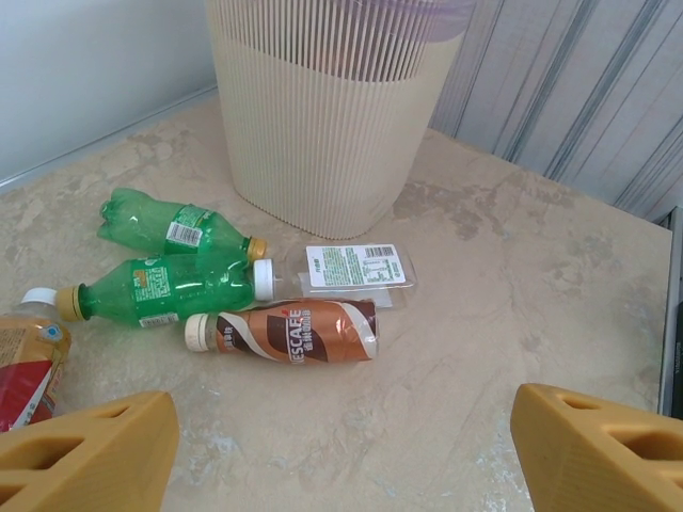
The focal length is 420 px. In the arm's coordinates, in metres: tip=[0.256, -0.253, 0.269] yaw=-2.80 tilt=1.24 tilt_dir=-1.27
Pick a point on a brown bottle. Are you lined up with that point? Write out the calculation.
Brown bottle: pixel (292, 331)
Where the gripper would land, going straight down: below the image
Error right in the image: about -0.017 m
Error up in the image: about 0.153 m
Image right, in the arm's axes = (cos(yaw), sin(yaw)) = (cos(-2.80), sin(-2.80)) = (-0.942, -0.335)
Image up, in the arm's axes = (-sin(yaw), cos(yaw)) = (0.335, -0.942)
Move = error right * image right + error up * image up = -0.017 * (-0.942, -0.335) + 0.153 * (0.335, -0.942) = (0.067, -0.138) m
Target = tip + move = (0.256, -0.253) + (0.067, -0.138) = (0.323, -0.391) m
Length of the move = sqrt(0.067^2 + (-0.138)^2) = 0.153 m
Lined up (within 0.02 m)? 0.153 >= 0.02, so no
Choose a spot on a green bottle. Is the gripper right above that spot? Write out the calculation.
Green bottle: pixel (143, 223)
Where the gripper would land, going straight down: below the image
Error right in the image: about -0.169 m
Error up in the image: about 0.259 m
Image right, in the arm's axes = (cos(yaw), sin(yaw)) = (cos(-2.80), sin(-2.80)) = (-0.942, -0.335)
Image up, in the arm's axes = (-sin(yaw), cos(yaw)) = (0.335, -0.942)
Move = error right * image right + error up * image up = -0.169 * (-0.942, -0.335) + 0.259 * (0.335, -0.942) = (0.246, -0.187) m
Target = tip + move = (0.256, -0.253) + (0.246, -0.187) = (0.502, -0.440) m
Length of the move = sqrt(0.246^2 + (-0.187)^2) = 0.309 m
Lined up (within 0.02 m)? 0.309 >= 0.02, so no
